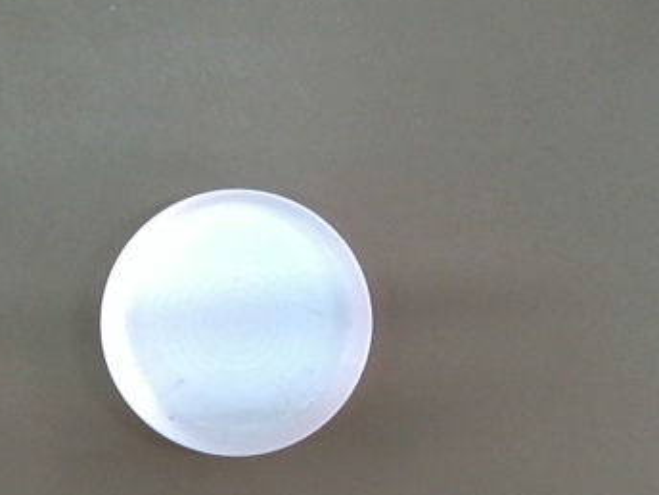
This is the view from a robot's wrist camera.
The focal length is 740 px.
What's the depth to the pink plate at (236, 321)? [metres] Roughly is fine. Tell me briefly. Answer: The pink plate at (236, 321) is at a depth of 0.51 m.
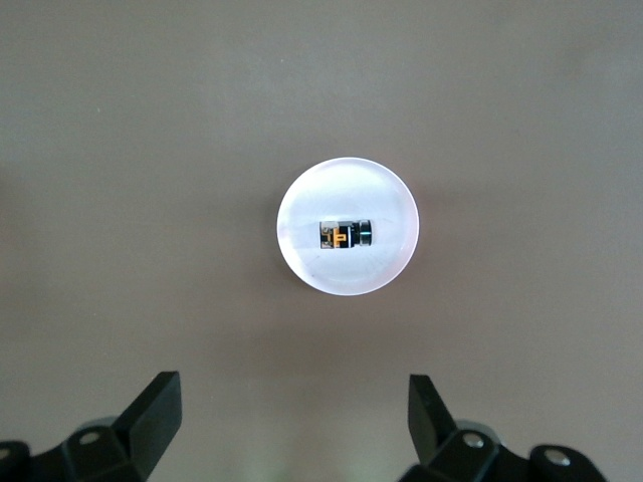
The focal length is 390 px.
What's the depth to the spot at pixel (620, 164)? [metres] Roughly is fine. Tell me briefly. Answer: The spot at pixel (620, 164) is at a depth of 0.50 m.
